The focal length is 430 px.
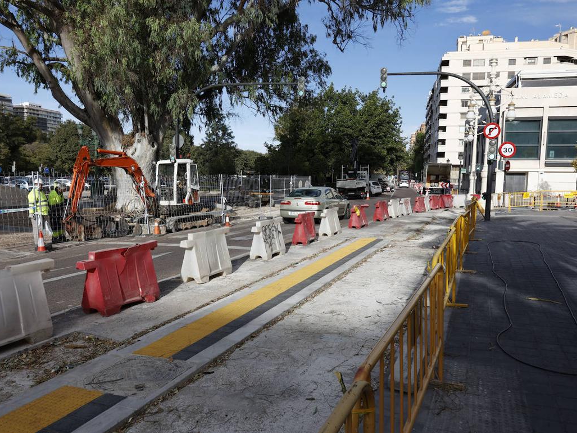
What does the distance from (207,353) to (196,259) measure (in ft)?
11.1

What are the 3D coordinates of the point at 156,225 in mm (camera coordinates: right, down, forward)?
(-4736, 333, 15501)

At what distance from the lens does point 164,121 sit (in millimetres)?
20808

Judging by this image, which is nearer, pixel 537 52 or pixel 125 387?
pixel 125 387

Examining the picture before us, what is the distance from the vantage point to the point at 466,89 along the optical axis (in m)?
77.1

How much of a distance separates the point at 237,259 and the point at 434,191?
3405cm

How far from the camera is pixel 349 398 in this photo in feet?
6.07

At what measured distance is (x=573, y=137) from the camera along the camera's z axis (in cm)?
3970

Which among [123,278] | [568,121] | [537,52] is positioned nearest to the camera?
[123,278]

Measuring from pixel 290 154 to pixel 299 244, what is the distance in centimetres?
4210

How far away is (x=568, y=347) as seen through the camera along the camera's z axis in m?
4.80

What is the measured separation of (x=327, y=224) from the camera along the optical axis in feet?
46.1

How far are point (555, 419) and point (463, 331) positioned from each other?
6.37 feet

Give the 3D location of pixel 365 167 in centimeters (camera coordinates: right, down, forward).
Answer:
(815, -521, 4577)

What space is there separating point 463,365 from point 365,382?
282cm

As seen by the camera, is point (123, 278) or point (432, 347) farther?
point (123, 278)

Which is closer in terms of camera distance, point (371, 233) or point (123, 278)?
point (123, 278)

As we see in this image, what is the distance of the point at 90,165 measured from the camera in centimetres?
1456

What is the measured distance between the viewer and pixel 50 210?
14.9 m

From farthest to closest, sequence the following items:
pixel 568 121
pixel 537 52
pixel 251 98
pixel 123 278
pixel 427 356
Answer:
1. pixel 537 52
2. pixel 568 121
3. pixel 251 98
4. pixel 123 278
5. pixel 427 356

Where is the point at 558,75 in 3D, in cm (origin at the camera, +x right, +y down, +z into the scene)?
(2680, -1401, 4279)

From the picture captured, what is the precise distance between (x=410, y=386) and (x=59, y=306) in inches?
221

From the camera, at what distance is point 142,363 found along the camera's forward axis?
4.45 meters
